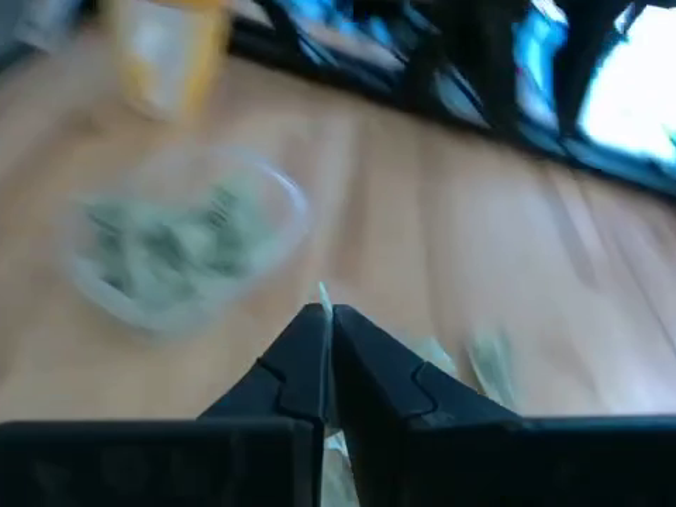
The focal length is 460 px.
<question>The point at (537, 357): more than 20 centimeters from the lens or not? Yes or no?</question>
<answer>Yes.</answer>
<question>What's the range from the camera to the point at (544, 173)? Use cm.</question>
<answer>54.1 centimeters.</answer>
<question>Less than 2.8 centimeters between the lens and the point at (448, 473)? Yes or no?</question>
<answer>No.</answer>
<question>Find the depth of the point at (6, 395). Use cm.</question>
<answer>19.8 centimeters.</answer>
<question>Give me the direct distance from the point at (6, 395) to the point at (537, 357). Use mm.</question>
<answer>324 millimeters.</answer>
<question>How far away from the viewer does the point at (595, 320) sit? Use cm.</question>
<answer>38.7 centimeters.</answer>
